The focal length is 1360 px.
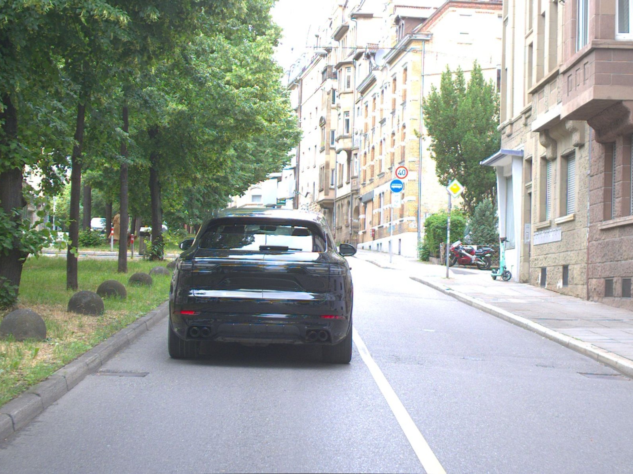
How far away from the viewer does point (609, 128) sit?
27.6 meters

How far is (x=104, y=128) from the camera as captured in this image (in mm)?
25137

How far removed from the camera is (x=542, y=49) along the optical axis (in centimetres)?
3696

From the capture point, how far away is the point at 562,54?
31.3 m

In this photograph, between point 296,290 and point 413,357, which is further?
point 413,357

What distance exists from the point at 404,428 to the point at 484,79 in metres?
52.5

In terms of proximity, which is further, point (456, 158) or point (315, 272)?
point (456, 158)

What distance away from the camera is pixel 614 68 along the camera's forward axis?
2499 cm

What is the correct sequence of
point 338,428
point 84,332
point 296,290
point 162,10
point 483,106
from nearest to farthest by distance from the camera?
point 338,428 < point 296,290 < point 84,332 < point 162,10 < point 483,106

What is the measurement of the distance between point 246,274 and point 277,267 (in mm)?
320

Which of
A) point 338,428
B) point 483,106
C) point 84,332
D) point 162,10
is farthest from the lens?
point 483,106

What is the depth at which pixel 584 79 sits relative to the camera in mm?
27132

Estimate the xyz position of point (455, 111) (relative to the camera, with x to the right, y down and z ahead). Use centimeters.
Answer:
(634, -569, 6167)

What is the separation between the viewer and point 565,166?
108 ft

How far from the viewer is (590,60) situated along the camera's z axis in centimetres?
2613

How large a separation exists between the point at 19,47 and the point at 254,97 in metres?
14.9

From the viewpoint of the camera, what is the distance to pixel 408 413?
11209mm

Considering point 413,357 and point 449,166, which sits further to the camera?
point 449,166

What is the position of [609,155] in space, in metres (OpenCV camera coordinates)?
(6.12, -1.69, 28.33)

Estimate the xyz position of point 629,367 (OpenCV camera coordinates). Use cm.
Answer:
(363, 150, 1579)

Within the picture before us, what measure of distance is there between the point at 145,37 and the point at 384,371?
5.52m

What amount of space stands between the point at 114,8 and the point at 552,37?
61.1ft

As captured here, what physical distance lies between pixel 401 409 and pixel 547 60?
74.7 ft
